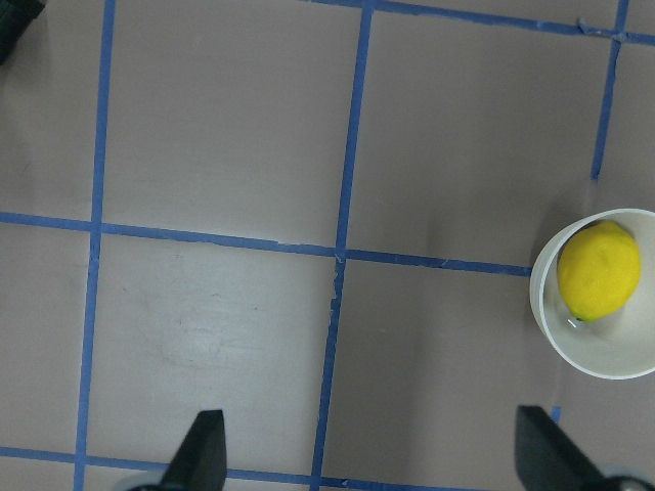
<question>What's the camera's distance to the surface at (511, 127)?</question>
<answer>46.2 cm</answer>
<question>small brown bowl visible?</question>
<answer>No</answer>
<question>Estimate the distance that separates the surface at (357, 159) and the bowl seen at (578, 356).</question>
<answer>27.6 cm</answer>
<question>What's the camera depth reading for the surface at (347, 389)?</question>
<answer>48.3 cm</answer>
